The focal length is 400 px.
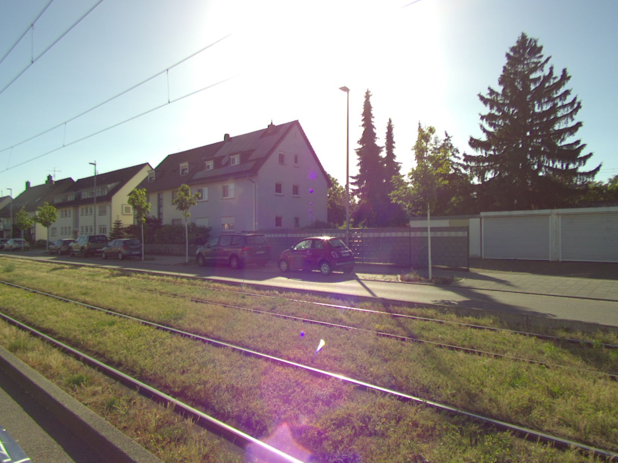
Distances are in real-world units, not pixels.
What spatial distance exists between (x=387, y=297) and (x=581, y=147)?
2853cm

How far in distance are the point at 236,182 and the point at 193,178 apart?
7071mm

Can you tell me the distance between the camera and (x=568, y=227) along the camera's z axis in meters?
17.5

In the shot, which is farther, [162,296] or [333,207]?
[333,207]

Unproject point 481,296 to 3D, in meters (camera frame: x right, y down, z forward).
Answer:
(4.42, 1.64, 10.29)

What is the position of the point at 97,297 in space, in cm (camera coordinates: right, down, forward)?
(-553, 168, 1035)

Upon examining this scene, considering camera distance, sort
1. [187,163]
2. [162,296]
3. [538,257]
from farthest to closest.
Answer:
1. [187,163]
2. [538,257]
3. [162,296]

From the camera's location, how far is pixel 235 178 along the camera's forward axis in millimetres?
33649

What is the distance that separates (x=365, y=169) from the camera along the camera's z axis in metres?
33.2

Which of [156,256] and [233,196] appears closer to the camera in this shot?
[156,256]

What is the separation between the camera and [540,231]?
18177 mm

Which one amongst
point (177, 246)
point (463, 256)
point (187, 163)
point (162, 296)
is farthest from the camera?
point (187, 163)

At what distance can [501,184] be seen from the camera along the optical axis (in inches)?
1325

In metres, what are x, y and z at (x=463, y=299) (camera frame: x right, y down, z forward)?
(3.80, 1.62, 9.84)

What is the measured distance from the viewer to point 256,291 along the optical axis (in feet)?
37.6

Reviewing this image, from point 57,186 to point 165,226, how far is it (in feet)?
178

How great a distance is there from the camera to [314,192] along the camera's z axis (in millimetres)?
38516

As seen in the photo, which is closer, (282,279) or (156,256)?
(282,279)

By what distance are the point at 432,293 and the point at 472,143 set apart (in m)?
29.8

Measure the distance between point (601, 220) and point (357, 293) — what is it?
12488 millimetres

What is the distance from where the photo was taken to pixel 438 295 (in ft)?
34.9

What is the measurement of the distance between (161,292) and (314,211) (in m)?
27.9

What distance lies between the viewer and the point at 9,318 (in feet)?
25.9
